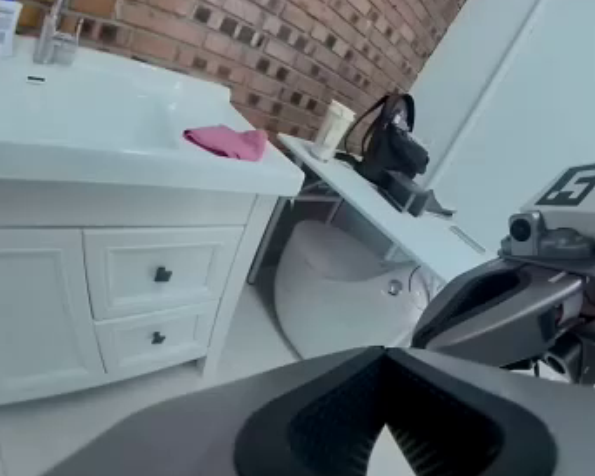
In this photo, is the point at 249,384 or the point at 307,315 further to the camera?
the point at 307,315

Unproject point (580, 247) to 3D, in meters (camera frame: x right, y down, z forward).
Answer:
(0.169, 0.011, 0.100)

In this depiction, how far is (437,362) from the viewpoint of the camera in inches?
3.26

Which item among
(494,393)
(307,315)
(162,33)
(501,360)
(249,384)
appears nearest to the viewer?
(494,393)

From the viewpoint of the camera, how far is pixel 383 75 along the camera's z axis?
1127 millimetres

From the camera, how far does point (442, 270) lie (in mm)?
584

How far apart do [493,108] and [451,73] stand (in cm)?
31.7

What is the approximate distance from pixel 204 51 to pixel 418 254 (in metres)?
0.91

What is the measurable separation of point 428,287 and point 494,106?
969 millimetres

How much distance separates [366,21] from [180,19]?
2.453ft

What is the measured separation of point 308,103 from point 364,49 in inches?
14.45

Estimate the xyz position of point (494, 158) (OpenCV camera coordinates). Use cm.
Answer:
(89.0, -36.4, 93.8)

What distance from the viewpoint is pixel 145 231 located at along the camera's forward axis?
0.46 m

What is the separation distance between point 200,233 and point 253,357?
0.62 metres

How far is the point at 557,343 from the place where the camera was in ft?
0.39

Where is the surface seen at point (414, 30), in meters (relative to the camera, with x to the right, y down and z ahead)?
(0.535, -1.073, 1.005)

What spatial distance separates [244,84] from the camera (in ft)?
2.92

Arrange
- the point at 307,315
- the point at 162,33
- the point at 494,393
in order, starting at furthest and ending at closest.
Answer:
the point at 307,315
the point at 162,33
the point at 494,393

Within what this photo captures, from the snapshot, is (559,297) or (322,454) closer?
(322,454)

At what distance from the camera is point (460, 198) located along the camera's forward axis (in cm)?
106.4

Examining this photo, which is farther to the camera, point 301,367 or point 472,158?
point 472,158

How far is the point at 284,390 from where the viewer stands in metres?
0.08

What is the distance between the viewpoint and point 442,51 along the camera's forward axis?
1081 millimetres
